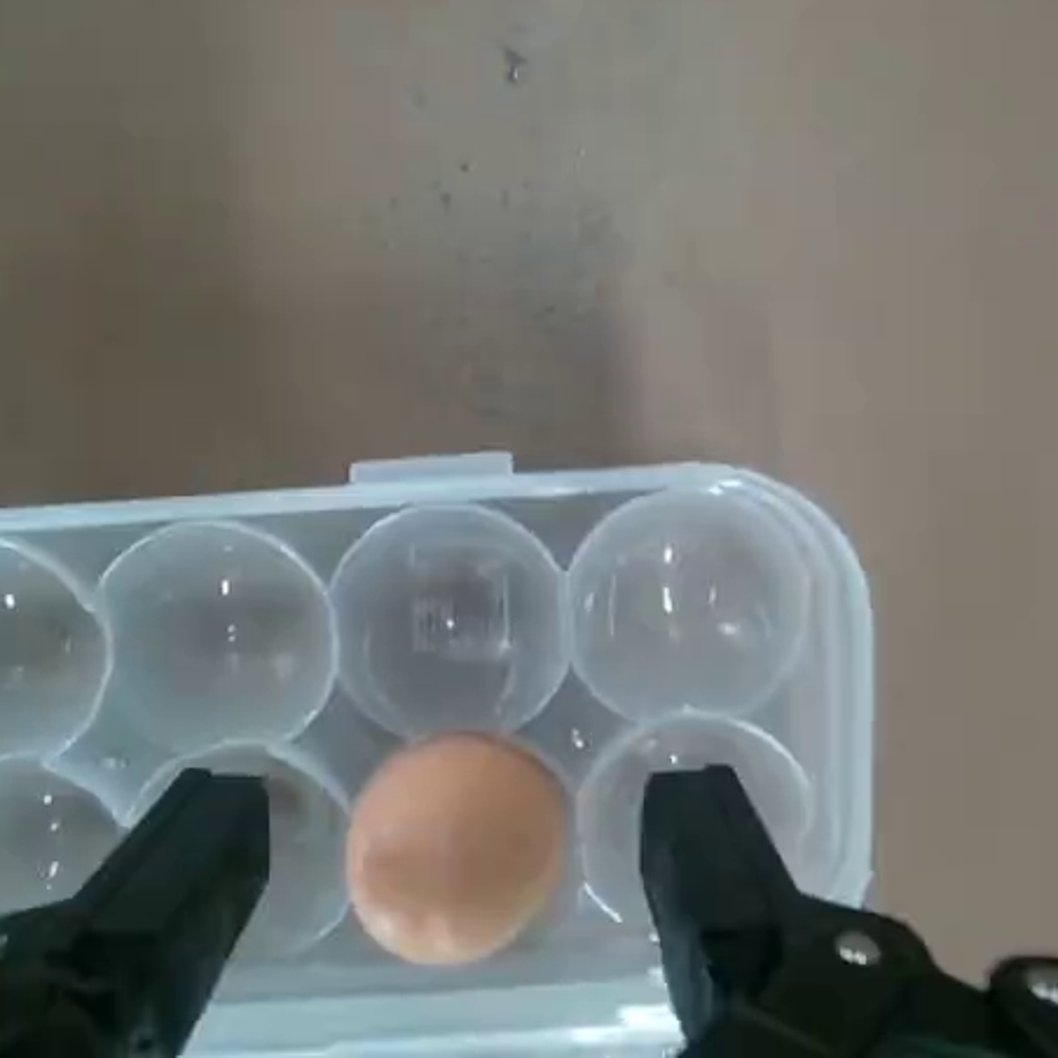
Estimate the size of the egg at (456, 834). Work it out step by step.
Physical span ≈ 4.2 cm
Edge pixels: (456, 736), (456, 963)
Apparent span = 963 - 736 = 227 px
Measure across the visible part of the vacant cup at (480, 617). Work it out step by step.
Physical span ≈ 4.7 cm
Edge pixels: (337, 626), (564, 613)
Apparent span = √((564 - 337)² + (626 - 613)²) = 227 px
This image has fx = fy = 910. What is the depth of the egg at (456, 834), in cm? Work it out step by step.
Depth = focal length · physical span / apparent span = 910 · 4.2 / 227 = 16.8 cm
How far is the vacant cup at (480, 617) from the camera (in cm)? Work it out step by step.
Depth = focal length · physical span / apparent span = 910 · 4.7 / 227 = 18.8 cm
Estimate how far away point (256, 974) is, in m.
0.198
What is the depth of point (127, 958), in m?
0.091
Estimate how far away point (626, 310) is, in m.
0.199
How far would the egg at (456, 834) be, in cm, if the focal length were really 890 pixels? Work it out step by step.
Depth = focal length · physical span / apparent span = 890 · 4.2 / 227 = 16.5 cm
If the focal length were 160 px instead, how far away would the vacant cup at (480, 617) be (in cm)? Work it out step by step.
Depth = focal length · physical span / apparent span = 160 · 4.7 / 227 = 3.3 cm
